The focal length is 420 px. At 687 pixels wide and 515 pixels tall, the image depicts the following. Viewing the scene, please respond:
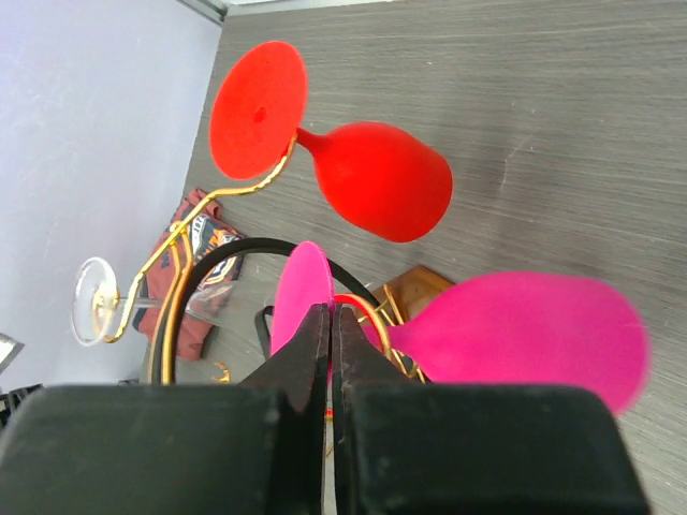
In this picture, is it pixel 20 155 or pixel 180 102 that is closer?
pixel 20 155

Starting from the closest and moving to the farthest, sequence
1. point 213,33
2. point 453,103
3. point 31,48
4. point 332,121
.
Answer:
1. point 453,103
2. point 332,121
3. point 31,48
4. point 213,33

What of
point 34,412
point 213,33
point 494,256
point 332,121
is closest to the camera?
point 34,412

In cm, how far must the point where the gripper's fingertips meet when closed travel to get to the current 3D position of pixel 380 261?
33.1

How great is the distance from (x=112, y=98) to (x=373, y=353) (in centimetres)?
74.2

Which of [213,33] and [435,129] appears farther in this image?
[213,33]

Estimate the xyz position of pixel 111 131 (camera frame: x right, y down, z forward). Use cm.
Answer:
(-37.2, -21.5, 68.7)

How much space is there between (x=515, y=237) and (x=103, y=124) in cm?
64.6

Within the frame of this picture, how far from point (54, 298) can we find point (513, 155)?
73.4cm

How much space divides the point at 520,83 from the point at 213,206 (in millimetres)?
464

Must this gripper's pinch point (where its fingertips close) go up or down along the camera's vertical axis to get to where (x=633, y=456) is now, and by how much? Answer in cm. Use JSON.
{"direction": "down", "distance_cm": 13.1}

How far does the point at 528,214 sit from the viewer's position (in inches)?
14.95

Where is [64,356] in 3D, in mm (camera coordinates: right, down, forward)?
(-490, 170, 750)

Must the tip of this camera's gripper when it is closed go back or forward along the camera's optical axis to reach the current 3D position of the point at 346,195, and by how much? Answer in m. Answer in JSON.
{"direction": "forward", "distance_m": 0.117}

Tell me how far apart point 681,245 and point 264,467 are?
382 millimetres

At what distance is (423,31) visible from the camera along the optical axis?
46.0 centimetres

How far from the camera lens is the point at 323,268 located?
0.16 meters

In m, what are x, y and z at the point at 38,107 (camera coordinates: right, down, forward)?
(-0.436, -0.225, 0.607)

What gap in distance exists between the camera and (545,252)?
0.37m

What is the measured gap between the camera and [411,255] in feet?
1.48

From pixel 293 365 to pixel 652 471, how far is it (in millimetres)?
358

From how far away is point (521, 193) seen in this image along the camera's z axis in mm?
385

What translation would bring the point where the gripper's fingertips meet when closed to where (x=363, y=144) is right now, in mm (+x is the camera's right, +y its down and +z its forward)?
(18, -90, 109)

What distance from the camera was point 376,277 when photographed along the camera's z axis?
1.567ft

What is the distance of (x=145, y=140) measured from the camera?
73.0 centimetres

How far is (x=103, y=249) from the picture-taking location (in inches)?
29.04
